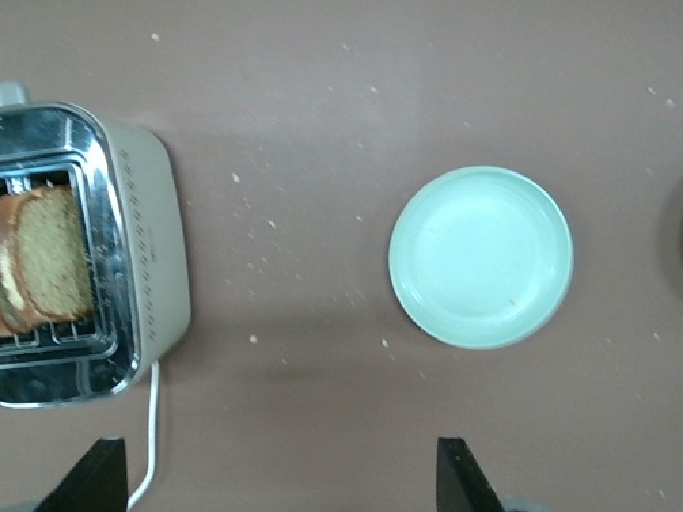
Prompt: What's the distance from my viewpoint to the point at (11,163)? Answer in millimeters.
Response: Roughly 400 mm.

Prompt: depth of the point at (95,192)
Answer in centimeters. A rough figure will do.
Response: Roughly 41 cm.

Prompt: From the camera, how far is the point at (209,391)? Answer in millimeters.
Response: Roughly 610 mm.

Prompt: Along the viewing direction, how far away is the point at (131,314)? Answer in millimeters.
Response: Roughly 424 mm.

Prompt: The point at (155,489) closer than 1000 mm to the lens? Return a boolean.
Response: True

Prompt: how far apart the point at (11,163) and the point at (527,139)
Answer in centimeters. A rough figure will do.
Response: Roughly 50 cm.

